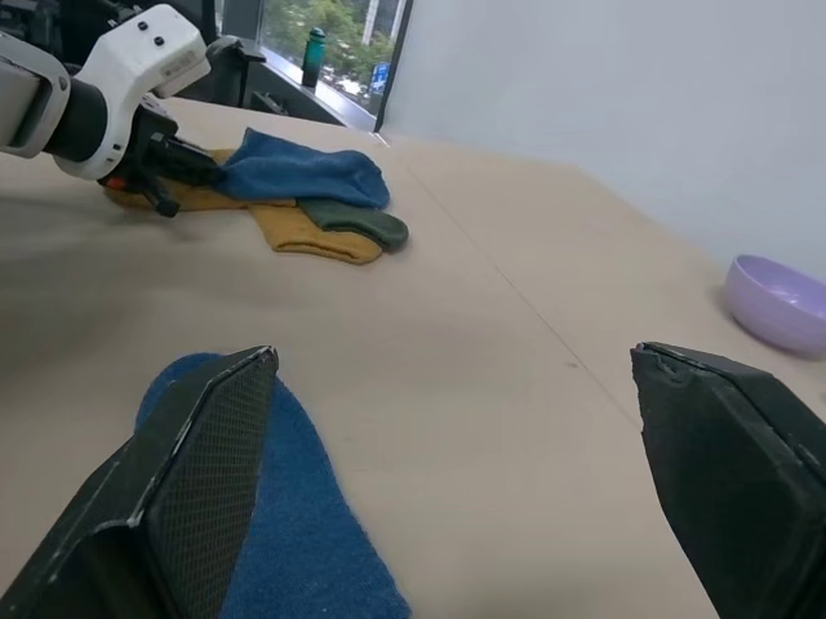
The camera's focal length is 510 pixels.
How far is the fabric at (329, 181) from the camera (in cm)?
47.3
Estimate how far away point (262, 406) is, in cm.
9.2
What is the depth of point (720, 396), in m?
0.072
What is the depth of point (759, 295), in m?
0.461
